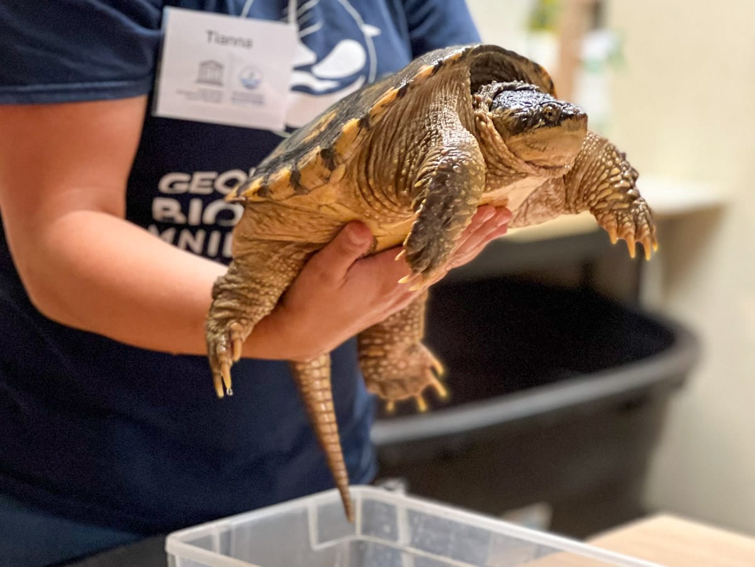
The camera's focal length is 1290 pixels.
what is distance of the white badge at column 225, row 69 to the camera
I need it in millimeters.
958 mm.
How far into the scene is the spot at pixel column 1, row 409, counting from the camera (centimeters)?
98.5 cm.
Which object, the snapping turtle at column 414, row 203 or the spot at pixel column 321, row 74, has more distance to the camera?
The spot at pixel column 321, row 74.
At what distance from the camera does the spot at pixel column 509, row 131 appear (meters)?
0.790 m.
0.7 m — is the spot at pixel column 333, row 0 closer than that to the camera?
No.
